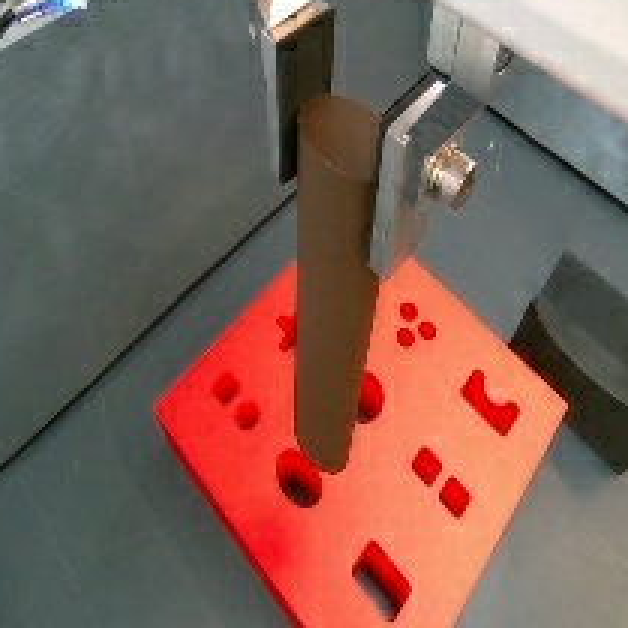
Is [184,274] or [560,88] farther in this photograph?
[560,88]

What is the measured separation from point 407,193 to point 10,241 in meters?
0.36

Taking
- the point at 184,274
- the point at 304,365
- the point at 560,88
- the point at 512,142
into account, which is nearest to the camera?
the point at 304,365

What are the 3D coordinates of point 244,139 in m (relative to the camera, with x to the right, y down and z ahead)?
(-0.071, -0.134, 0.477)

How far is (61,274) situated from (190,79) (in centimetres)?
17.7

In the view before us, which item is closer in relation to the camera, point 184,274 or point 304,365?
point 304,365

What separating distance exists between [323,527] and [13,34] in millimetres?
572

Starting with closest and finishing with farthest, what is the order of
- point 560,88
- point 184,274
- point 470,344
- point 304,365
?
point 304,365
point 470,344
point 184,274
point 560,88

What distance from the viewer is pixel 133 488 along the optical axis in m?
0.38

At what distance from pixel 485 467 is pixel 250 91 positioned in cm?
34.4

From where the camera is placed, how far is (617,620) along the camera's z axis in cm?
35.4

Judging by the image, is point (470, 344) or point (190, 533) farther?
point (470, 344)

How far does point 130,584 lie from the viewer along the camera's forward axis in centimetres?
35.4

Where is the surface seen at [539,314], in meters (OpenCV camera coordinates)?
(0.187, 0.000, 0.389)

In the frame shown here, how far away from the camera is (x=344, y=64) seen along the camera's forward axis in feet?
1.69

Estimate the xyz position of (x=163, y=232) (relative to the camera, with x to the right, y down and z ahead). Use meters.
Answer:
(-0.140, -0.057, 0.437)

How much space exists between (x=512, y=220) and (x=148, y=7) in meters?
0.41

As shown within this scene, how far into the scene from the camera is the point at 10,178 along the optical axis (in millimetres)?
364

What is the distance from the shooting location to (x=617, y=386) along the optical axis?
438 millimetres

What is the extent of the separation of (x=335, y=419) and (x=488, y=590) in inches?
8.51

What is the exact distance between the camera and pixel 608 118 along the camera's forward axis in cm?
50.9

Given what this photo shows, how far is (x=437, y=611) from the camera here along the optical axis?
30.8 cm

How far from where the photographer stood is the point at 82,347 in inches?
15.92
